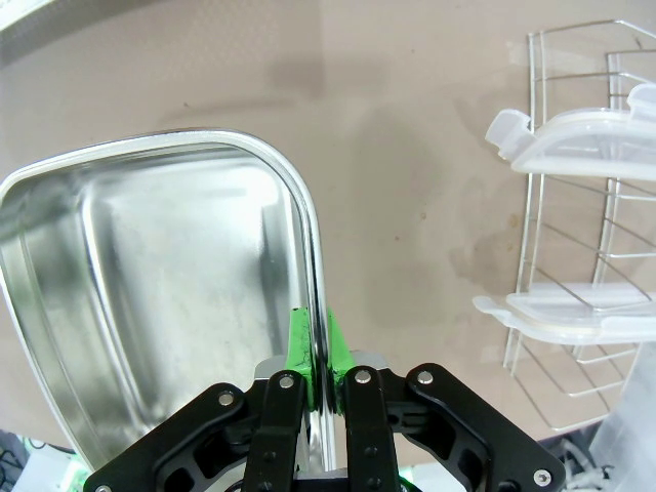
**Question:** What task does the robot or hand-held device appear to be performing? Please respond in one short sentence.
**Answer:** It appears to be handling a metal container by its rim, possibly to move it.

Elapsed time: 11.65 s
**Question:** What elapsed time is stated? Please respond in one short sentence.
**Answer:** The stated elapsed time is 11.65 seconds.

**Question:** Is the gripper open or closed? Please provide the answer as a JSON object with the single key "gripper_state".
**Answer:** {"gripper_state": "closed"}

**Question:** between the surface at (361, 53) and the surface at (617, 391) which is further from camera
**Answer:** the surface at (617, 391)

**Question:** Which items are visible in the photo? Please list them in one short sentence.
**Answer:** The photo shows a shiny metal container, a black gripper with green tips, a wire rack, and translucent white plastic pieces on a beige surface.

